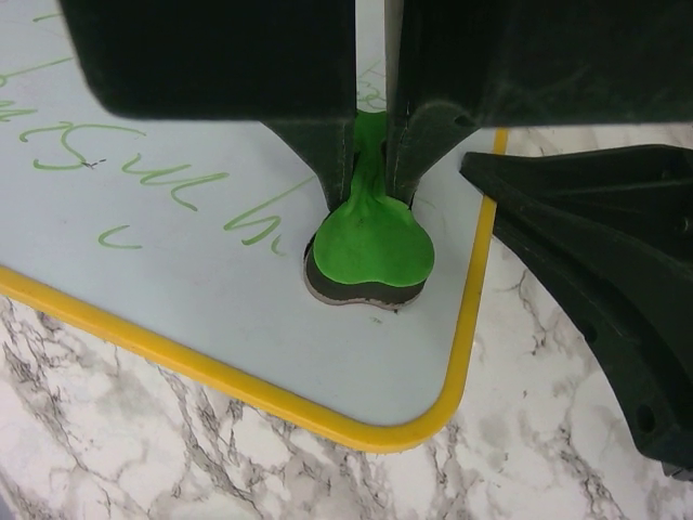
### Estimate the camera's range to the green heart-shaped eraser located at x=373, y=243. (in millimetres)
119mm

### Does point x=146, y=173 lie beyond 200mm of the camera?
no

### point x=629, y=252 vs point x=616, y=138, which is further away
point x=616, y=138

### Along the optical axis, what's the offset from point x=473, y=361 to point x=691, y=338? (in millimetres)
-214mm

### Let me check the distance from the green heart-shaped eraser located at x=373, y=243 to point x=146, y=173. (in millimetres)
81mm

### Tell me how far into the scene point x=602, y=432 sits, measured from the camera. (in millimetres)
320mm

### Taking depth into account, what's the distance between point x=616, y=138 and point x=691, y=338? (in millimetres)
231mm

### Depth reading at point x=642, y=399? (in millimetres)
125mm

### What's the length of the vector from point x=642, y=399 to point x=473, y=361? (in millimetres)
205mm

